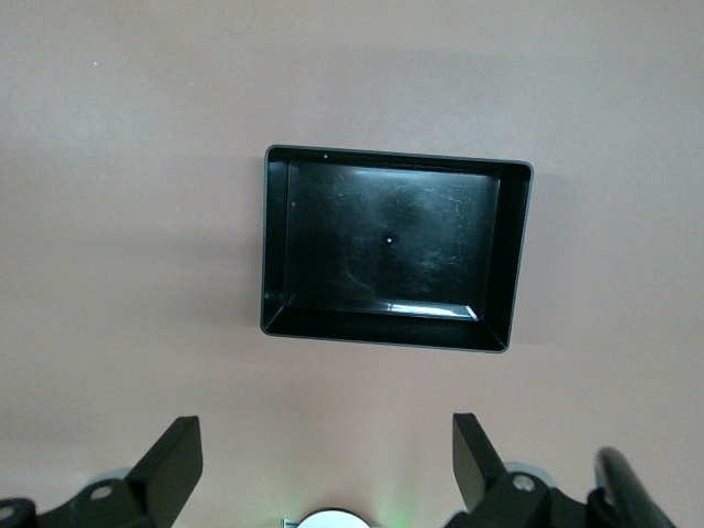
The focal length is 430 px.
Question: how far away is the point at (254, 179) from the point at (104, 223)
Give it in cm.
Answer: 24.3cm

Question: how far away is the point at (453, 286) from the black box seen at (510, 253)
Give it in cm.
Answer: 10.4cm

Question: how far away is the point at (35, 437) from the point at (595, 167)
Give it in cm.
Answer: 98.6cm

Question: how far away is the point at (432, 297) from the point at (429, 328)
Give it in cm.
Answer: 5.8cm

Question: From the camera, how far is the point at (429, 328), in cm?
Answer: 59.9cm

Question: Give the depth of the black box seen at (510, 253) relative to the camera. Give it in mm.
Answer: 561mm

